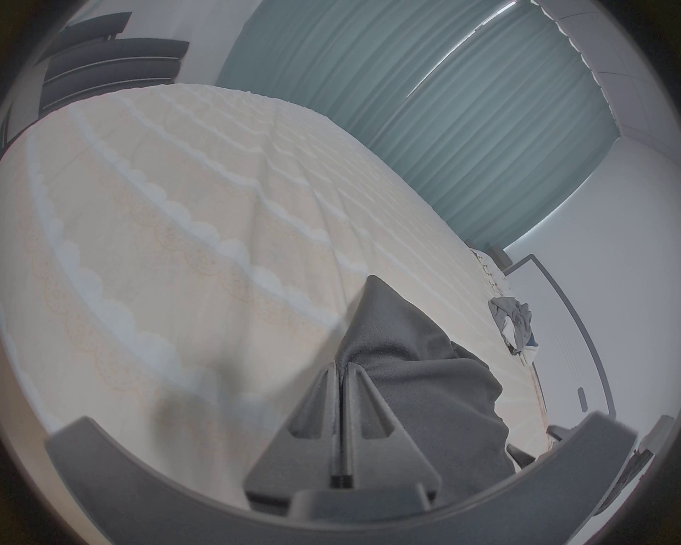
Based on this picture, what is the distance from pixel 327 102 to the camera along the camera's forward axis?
1.141 metres

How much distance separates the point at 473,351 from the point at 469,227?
170.5cm

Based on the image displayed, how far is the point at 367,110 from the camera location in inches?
44.40

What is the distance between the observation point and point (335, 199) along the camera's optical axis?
26.1 cm

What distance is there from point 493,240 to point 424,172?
102.3 centimetres

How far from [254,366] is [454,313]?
34.4 centimetres

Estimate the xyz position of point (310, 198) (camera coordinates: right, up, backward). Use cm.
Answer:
(-3.5, 9.1, -21.7)

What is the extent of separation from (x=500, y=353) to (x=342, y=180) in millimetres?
624

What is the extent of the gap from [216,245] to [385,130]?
161.0 centimetres

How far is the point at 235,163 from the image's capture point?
0.168m

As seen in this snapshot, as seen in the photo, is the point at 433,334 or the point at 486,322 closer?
the point at 433,334

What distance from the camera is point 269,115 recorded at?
34.2 centimetres

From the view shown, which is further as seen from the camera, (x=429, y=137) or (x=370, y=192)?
(x=429, y=137)

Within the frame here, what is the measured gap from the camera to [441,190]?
4.552ft

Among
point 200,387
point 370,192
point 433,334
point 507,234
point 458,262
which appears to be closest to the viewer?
point 200,387

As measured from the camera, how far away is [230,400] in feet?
0.230

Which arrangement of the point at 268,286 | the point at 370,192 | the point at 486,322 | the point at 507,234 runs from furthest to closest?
1. the point at 507,234
2. the point at 486,322
3. the point at 370,192
4. the point at 268,286

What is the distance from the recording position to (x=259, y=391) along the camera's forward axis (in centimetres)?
8.1

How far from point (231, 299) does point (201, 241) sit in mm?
47

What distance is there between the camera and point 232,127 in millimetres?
210

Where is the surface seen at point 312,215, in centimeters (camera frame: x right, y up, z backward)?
(-3.0, 6.3, -19.8)

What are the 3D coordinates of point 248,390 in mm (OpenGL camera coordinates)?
(-46, -60, -78)

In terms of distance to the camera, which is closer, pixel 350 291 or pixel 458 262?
pixel 350 291
